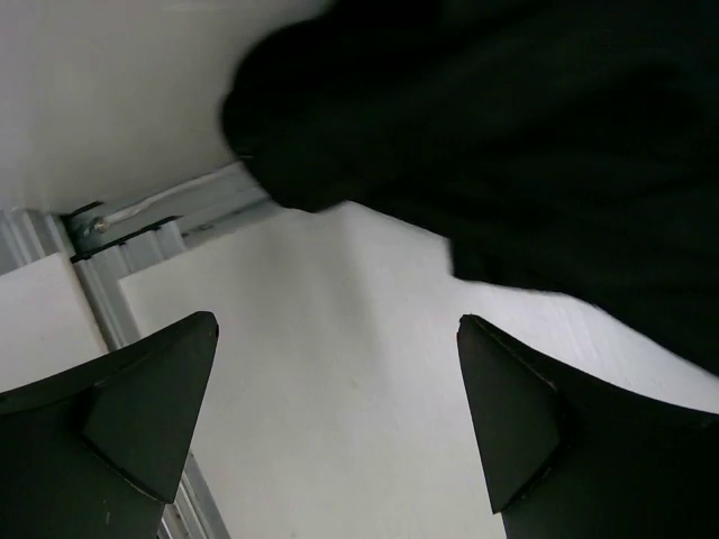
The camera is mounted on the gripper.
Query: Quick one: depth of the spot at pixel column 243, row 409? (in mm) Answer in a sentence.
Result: The estimated depth of the spot at pixel column 243, row 409 from the camera is 306 mm.
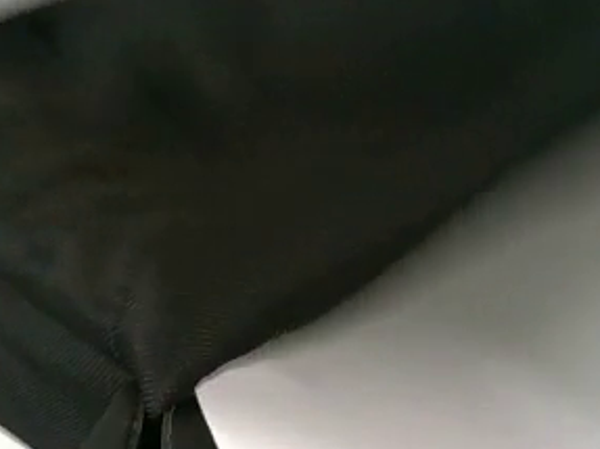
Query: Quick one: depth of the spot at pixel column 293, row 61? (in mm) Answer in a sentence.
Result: The estimated depth of the spot at pixel column 293, row 61 from the camera is 372 mm.
